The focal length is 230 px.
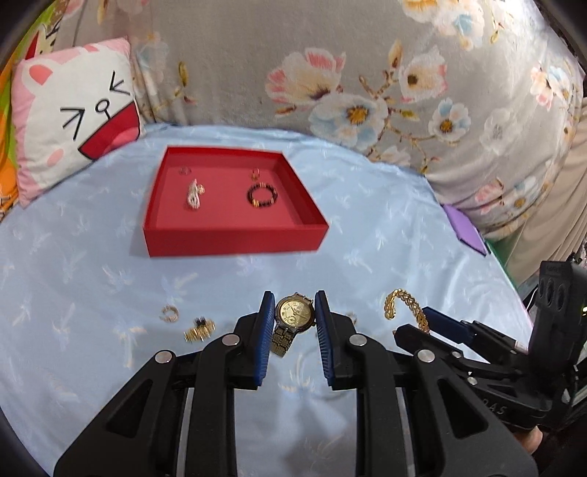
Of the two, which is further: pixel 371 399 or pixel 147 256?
pixel 147 256

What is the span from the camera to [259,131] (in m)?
0.55

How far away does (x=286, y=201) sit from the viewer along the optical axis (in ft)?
1.36

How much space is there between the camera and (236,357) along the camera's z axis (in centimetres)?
7.4

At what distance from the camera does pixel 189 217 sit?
0.31m

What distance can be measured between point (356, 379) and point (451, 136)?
2.631 ft

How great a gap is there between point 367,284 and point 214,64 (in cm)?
57.9

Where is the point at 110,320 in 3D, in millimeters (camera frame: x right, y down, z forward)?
(-193, 86, 167)

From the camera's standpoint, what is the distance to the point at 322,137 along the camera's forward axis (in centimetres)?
61.1

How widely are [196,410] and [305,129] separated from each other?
653mm

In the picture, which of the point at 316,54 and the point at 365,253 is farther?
the point at 316,54

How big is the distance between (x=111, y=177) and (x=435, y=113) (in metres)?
0.84

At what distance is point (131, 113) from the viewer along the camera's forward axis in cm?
36.6

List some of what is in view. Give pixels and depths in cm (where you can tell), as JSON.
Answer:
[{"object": "gold watch", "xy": [295, 313], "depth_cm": 11.1}, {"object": "gold ring", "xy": [170, 314]}, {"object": "red tray", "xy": [235, 240], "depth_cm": 26.8}, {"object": "cat-face pillow", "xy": [73, 121]}, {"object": "dark bead bracelet", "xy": [261, 195]}, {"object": "bangle", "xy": [404, 305]}]

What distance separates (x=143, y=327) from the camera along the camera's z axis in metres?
0.18

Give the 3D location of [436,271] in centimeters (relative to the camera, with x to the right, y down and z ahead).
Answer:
(30.3, 7.0, 40.6)

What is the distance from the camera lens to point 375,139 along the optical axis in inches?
24.27

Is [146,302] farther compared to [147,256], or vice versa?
[147,256]
